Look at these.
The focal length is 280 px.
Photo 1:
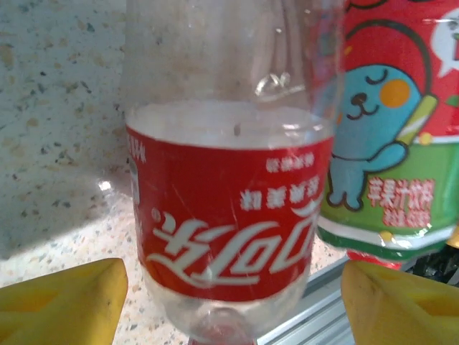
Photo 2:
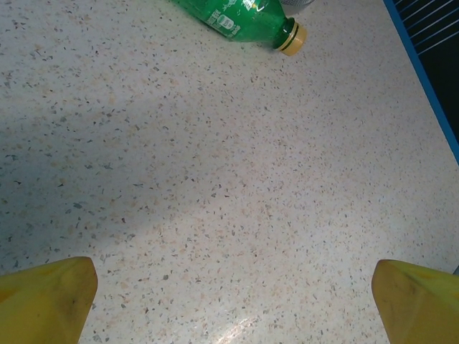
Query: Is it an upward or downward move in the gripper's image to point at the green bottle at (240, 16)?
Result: Up
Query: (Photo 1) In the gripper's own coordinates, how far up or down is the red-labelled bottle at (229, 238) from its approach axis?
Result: 2.9 centimeters up
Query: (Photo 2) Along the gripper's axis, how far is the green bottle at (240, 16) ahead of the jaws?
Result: 20.3 centimeters
